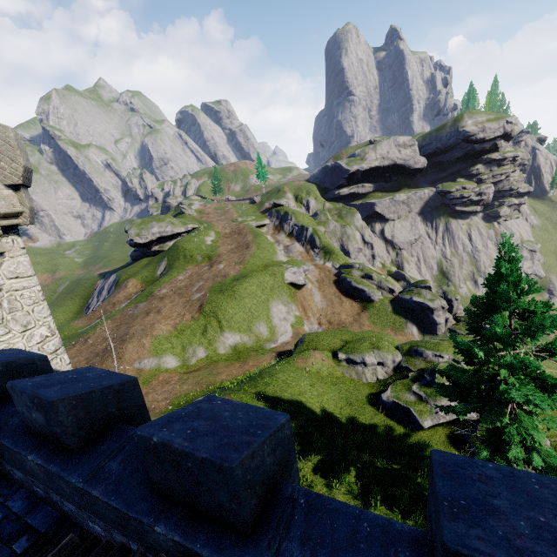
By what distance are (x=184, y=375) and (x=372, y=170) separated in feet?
202

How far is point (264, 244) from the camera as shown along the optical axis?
4566cm

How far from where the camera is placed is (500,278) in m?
11.0

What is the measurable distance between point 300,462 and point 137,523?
46.0 feet

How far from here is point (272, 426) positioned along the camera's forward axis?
3311mm

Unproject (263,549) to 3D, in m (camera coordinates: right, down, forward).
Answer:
(-0.15, 2.65, 2.72)

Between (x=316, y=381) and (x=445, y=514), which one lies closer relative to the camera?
(x=445, y=514)

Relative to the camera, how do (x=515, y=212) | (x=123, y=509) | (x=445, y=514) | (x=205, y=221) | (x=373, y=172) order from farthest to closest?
(x=515, y=212), (x=373, y=172), (x=205, y=221), (x=123, y=509), (x=445, y=514)

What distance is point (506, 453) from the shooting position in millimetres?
10172

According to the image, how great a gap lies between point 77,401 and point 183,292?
3332 cm

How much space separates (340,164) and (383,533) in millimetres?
72210

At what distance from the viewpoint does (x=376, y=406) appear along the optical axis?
19781 millimetres

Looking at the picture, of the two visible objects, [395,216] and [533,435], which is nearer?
[533,435]

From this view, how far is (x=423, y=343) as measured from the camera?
23.3 meters

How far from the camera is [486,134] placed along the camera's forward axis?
202ft

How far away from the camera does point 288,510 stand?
3.04 metres

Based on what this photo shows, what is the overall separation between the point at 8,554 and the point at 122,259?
3113 inches

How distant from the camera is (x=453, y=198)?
65125 millimetres

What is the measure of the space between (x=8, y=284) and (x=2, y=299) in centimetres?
57

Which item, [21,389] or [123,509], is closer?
[123,509]

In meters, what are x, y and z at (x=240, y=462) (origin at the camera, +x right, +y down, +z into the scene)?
(-0.36, 1.73, 2.62)

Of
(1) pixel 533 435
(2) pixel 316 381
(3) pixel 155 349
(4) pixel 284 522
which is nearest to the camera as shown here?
(4) pixel 284 522

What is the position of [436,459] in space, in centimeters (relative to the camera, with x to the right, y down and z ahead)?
(156, 180, 276)
